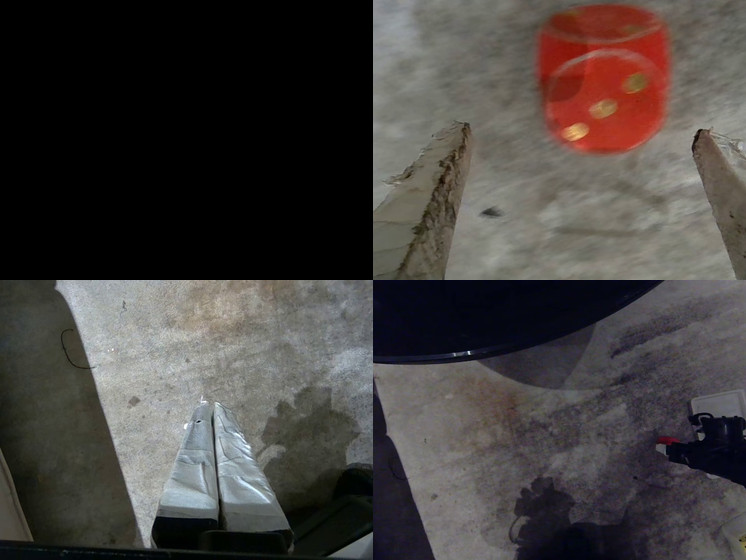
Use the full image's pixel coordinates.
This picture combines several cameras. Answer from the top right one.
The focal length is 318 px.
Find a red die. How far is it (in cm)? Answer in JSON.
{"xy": [603, 78], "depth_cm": 10.5}
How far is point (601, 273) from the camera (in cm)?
27.7
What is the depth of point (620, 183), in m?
0.20
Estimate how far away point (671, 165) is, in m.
0.19
